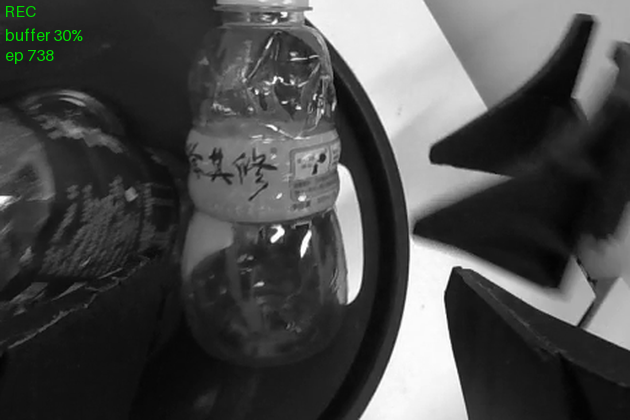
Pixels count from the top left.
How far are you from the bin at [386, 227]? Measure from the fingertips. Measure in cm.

7.4 centimeters

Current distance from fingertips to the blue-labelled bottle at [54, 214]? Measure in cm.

7.2 centimeters

